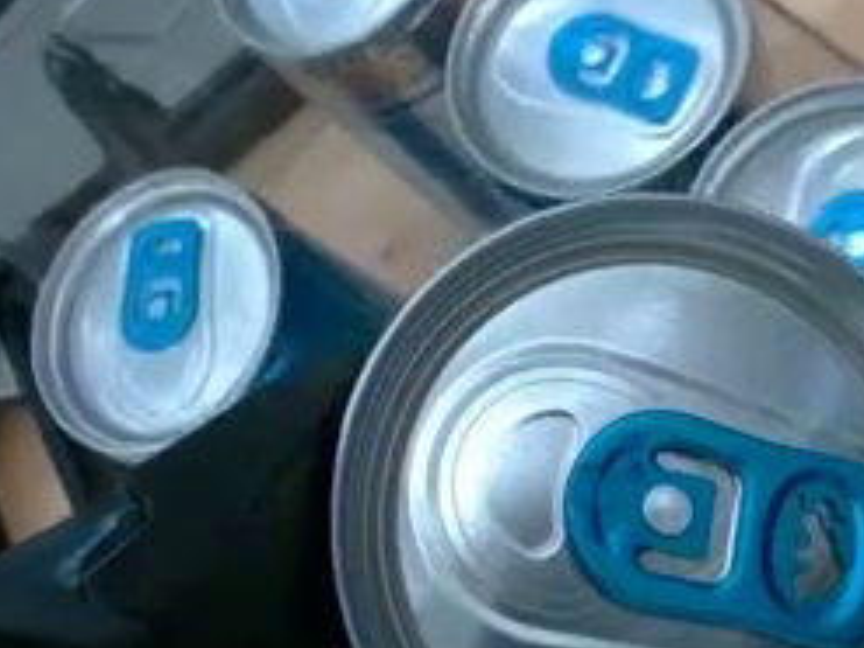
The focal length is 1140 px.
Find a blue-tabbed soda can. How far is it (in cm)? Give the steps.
Pixel: (197, 302)
Edge pixels: (33, 371), (305, 241)
Size in pixels = √((305 − 33)² + (371 − 241)²) = 301 px
True size ≈ 5.6 cm
Depth = focal length × true size / size in pixels = 1140 × 5.6 / 301 = 21.2 cm
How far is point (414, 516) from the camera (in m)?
0.09
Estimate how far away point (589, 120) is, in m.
0.19
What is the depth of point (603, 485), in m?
0.09
